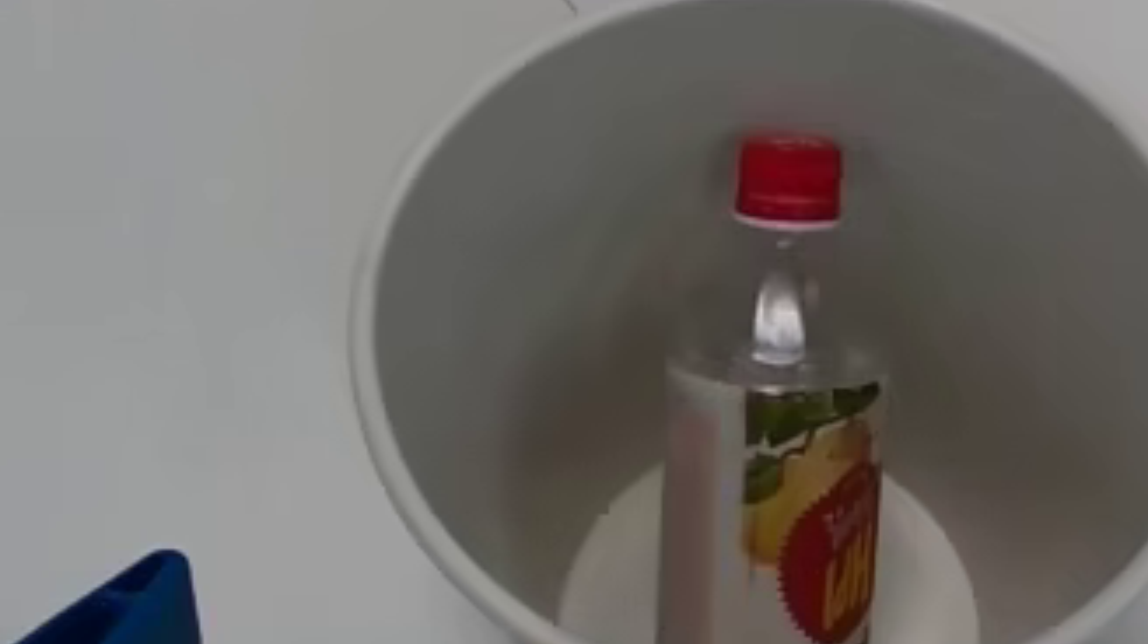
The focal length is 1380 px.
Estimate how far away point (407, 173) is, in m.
0.349
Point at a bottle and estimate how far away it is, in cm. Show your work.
Location: (771, 470)
Opposite edges: (670, 410), (879, 418)
Size in the image = √((879 - 670)² + (418 - 410)²) = 209 px
True size ≈ 6.1 cm
Depth = focal length × true size / size in the image = 1380 × 6.1 / 209 = 40.3 cm
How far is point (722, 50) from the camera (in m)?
0.400
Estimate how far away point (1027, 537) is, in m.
0.446
